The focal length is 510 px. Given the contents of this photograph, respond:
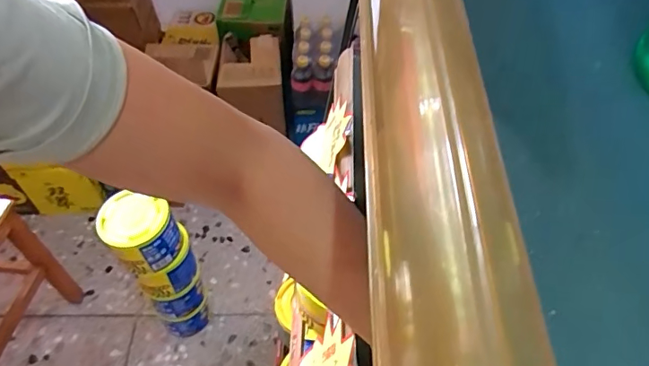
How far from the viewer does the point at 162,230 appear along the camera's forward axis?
0.945m

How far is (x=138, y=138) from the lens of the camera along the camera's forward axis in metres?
0.288

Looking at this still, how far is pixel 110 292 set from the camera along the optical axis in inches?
53.34

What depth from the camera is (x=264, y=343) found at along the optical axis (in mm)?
1288

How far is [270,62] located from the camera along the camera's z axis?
149.4cm

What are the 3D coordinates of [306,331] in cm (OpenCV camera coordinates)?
(-2.4, 19.2, 65.6)

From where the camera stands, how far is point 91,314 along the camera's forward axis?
1314 millimetres

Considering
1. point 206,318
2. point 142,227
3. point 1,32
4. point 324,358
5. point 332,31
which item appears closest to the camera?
point 1,32

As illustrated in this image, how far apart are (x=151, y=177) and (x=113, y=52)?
7.4 centimetres

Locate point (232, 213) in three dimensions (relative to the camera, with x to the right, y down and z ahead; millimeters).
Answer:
(-61, 20, 334)

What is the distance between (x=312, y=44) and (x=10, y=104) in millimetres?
1236

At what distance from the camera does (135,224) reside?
37.10 inches

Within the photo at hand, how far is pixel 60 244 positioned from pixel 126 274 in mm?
236

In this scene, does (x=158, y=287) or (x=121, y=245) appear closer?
(x=121, y=245)

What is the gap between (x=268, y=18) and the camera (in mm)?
1521

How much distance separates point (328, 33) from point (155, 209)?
0.731 meters

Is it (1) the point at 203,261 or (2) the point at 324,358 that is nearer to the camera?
(2) the point at 324,358

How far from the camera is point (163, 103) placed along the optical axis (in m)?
0.292

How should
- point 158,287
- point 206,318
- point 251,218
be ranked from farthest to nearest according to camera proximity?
point 206,318
point 158,287
point 251,218

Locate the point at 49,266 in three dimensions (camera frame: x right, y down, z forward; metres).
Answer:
(-0.666, 0.203, 1.226)

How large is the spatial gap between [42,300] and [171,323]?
38.4cm

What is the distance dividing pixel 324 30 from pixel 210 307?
81.9 centimetres

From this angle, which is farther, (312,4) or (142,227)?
(312,4)
